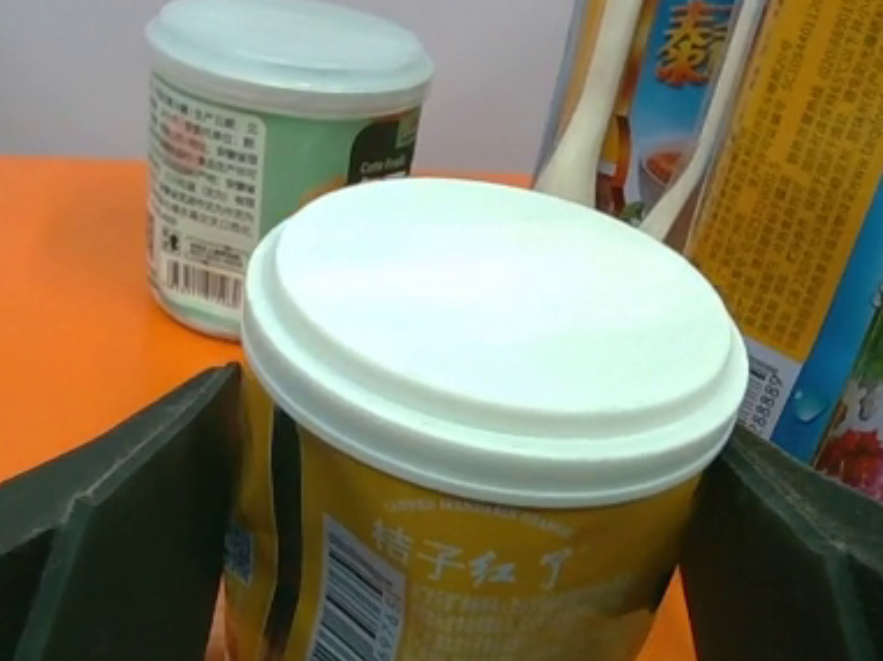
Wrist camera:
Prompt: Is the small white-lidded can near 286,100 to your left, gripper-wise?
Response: yes

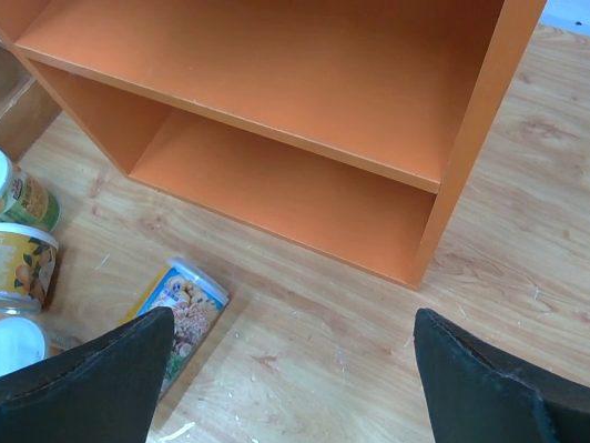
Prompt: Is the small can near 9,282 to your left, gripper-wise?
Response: yes

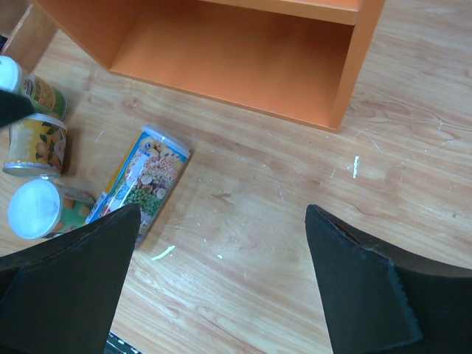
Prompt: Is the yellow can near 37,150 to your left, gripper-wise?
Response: yes

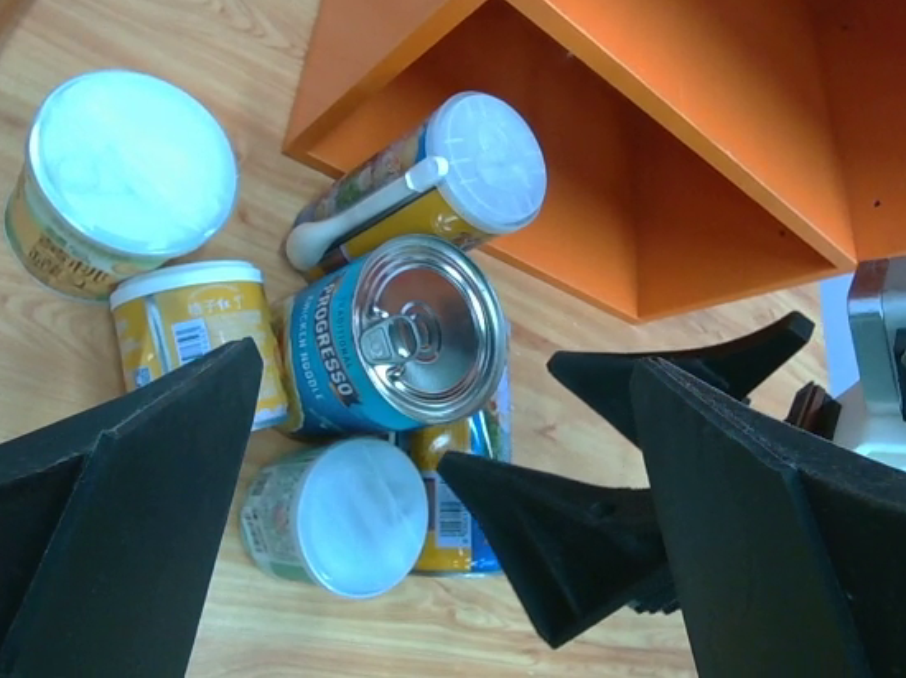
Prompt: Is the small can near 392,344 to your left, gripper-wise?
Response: yes

